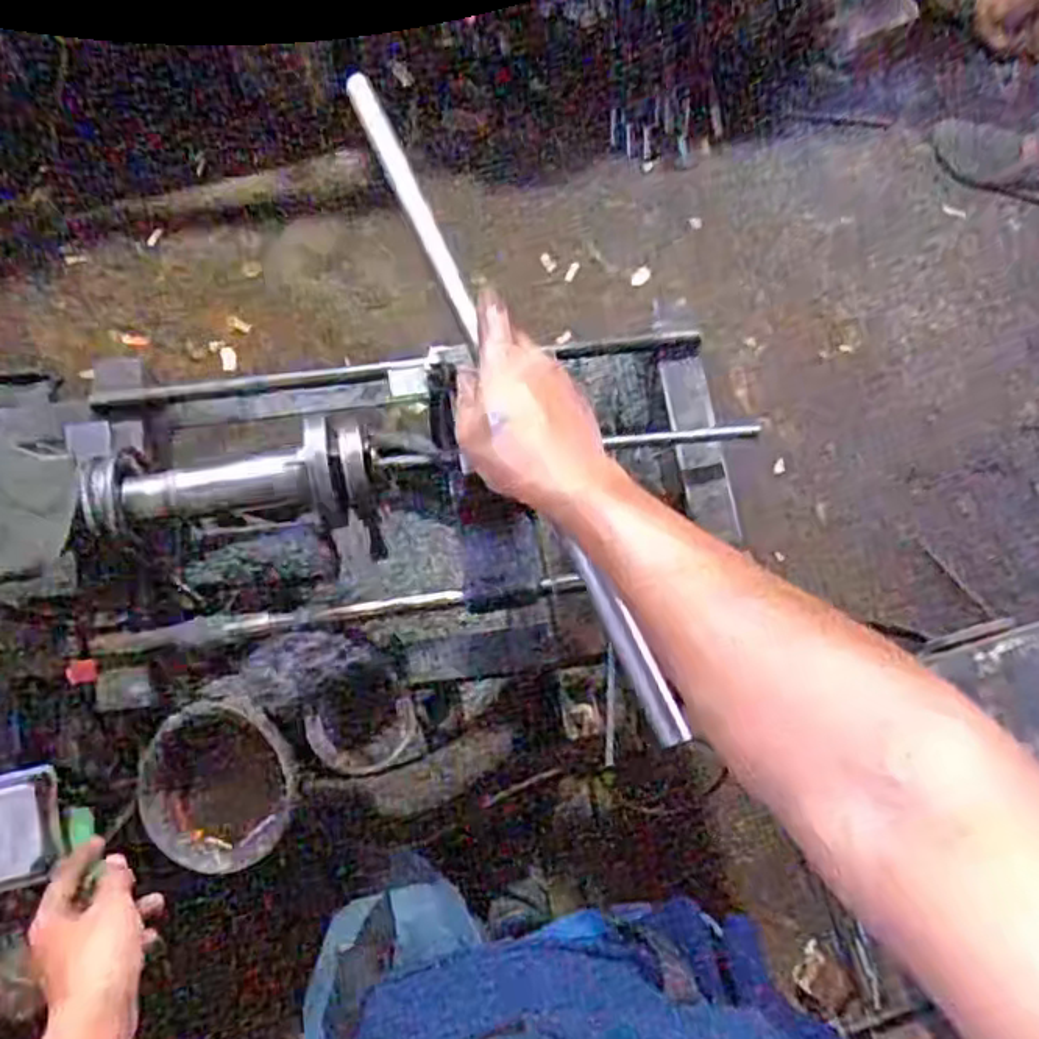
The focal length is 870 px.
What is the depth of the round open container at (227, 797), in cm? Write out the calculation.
Edge pixels: (220, 698), (220, 876)
Physical size ≈ 14.0 cm
Size in the image = 876 - 698 = 178 px
Depth = focal length × physical size / size in the image = 870 × 14.0 / 178 = 68.4 cm
